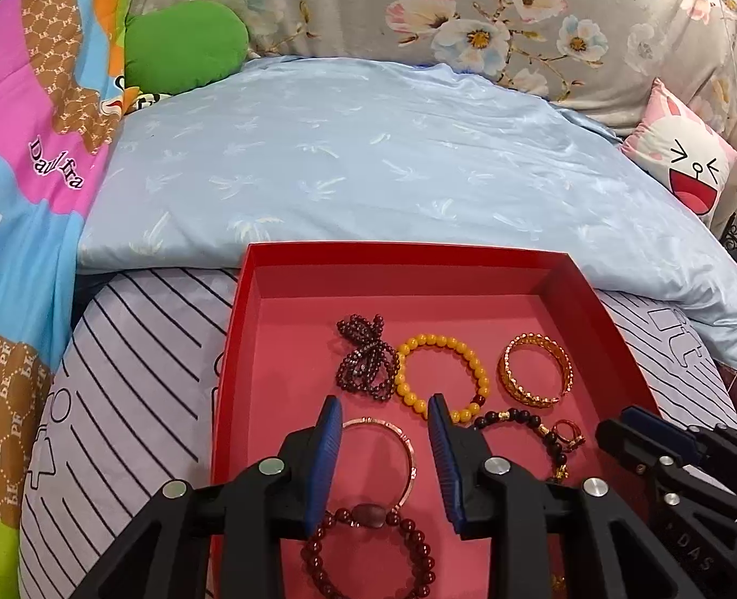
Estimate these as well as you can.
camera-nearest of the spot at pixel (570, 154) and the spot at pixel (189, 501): spot at pixel (189, 501)
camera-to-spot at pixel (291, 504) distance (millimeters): 66
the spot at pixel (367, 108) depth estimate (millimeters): 454
